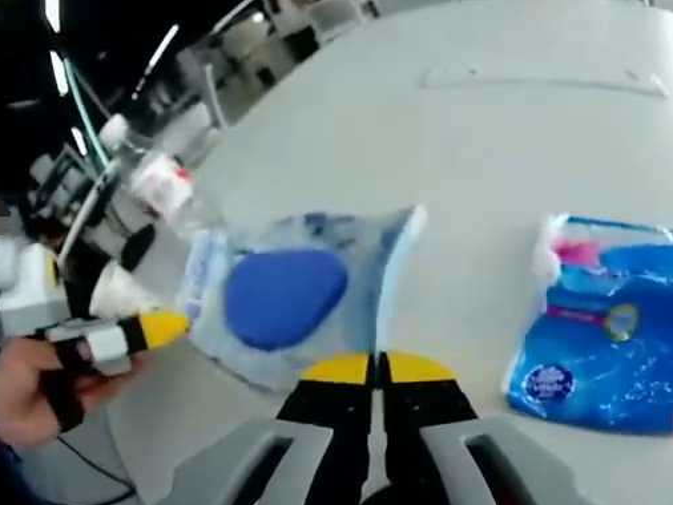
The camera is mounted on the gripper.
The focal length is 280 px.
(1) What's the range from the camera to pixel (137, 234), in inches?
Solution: 16.8 inches.
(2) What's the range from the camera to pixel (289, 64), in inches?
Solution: 118.5 inches.
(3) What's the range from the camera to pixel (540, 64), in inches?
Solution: 7.7 inches.
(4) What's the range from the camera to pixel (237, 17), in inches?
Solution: 106.3 inches.
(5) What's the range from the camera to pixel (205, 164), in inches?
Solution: 19.9 inches.
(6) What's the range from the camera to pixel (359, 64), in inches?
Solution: 16.6 inches.
